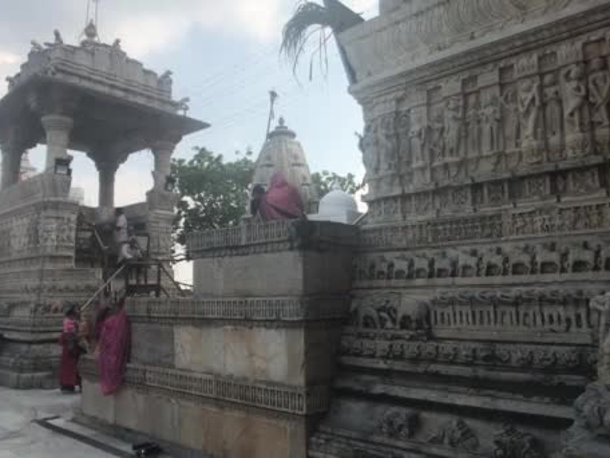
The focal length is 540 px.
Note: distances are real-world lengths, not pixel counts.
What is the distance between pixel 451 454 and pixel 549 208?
7.12ft

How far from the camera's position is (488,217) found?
492 centimetres

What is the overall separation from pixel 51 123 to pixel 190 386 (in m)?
8.46

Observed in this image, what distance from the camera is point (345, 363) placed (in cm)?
490

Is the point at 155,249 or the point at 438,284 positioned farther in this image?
the point at 155,249

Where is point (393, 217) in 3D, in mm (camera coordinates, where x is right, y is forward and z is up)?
(913, 5659, 117)

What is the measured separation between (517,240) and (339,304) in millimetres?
1658

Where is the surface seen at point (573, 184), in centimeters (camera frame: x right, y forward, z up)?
(220, 463, 37)

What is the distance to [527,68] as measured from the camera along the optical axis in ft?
16.4

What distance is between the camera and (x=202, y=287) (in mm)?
5581

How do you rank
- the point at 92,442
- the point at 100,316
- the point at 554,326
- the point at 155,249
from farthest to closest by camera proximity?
the point at 155,249 > the point at 100,316 > the point at 92,442 > the point at 554,326

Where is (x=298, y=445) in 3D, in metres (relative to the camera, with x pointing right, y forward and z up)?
(-0.05, 4.54, -1.81)

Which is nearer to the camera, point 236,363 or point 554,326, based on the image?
point 554,326

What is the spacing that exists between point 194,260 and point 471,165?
2.95 m

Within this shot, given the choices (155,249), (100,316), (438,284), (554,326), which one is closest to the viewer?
(554,326)

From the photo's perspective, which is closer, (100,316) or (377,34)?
(377,34)

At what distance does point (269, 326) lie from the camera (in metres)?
4.90

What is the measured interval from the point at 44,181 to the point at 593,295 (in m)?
10.7

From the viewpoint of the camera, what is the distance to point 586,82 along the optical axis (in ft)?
15.4

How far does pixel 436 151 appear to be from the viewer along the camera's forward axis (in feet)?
18.0

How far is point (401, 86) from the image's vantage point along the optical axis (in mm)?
5820

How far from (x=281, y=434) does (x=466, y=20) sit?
167 inches

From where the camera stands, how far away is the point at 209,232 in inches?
222
